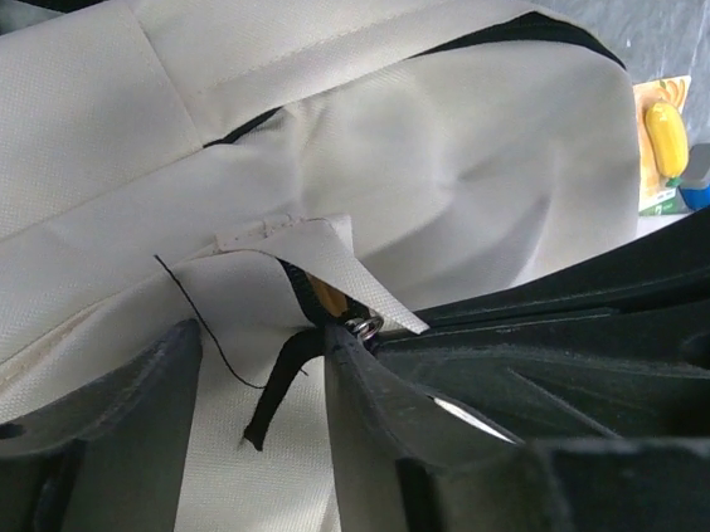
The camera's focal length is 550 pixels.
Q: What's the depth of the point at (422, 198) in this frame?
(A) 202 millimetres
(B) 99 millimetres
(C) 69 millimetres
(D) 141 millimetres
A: A
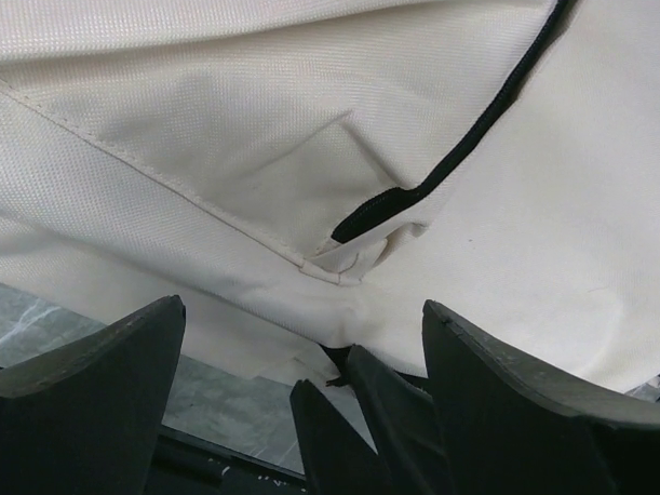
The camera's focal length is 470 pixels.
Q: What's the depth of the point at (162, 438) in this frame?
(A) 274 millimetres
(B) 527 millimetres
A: A
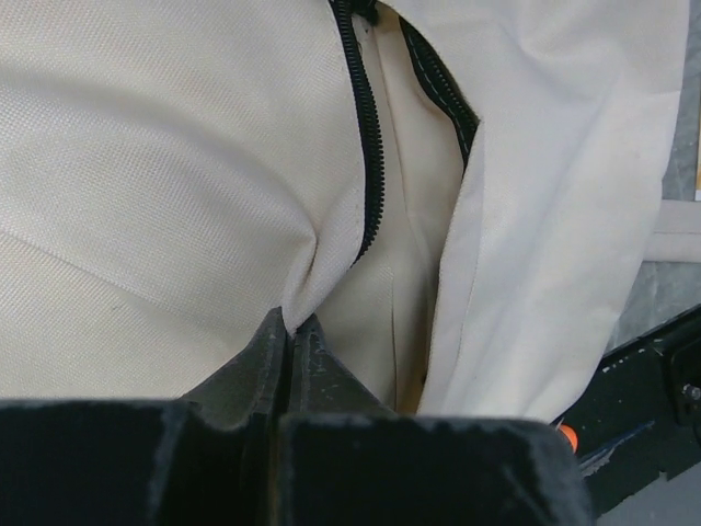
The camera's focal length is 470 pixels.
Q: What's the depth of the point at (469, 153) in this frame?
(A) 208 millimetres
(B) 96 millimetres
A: A
